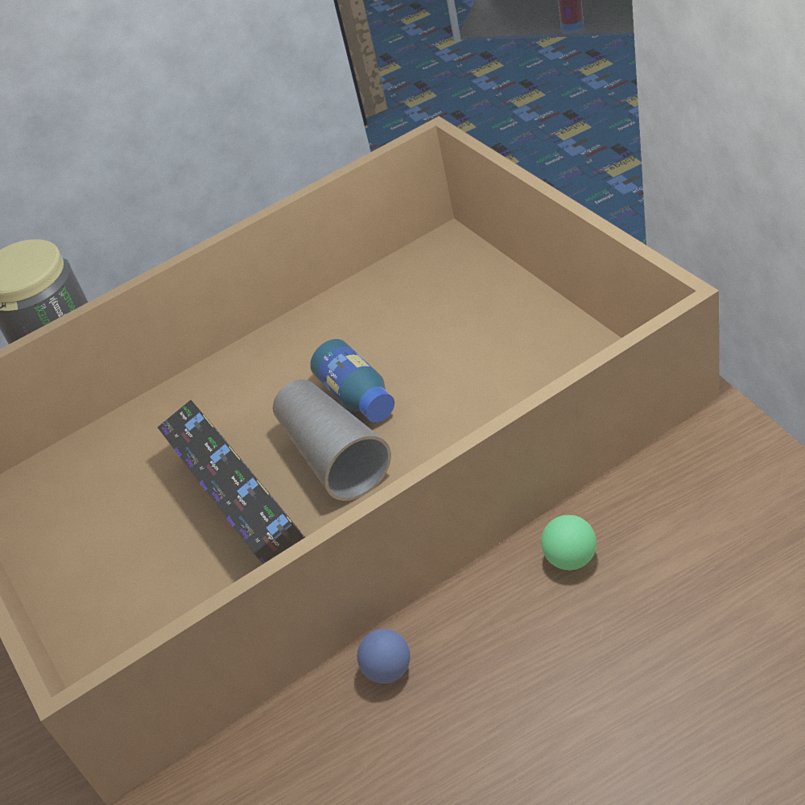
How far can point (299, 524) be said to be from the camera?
39.75 inches

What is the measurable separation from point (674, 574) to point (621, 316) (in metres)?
0.272

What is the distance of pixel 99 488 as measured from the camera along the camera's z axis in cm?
108.8

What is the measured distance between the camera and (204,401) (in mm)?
1146

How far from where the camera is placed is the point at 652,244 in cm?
164.8

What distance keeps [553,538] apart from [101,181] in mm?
917

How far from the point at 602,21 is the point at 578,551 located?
7.020 ft

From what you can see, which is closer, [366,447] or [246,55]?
[366,447]

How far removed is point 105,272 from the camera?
1.631 m

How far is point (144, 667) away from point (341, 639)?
0.167 m

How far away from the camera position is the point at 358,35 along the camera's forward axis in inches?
99.65

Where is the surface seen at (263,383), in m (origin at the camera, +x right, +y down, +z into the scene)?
(-0.135, -0.018, 1.147)

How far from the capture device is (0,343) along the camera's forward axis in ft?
5.310

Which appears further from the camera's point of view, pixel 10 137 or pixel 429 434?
pixel 10 137

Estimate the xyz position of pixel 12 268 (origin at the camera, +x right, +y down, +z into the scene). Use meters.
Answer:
(-0.368, -0.126, 1.109)

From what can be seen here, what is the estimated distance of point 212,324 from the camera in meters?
1.173

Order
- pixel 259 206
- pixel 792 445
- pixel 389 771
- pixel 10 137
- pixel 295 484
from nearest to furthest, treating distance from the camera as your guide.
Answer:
pixel 389 771, pixel 792 445, pixel 295 484, pixel 10 137, pixel 259 206

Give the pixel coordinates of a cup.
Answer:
(329,437)
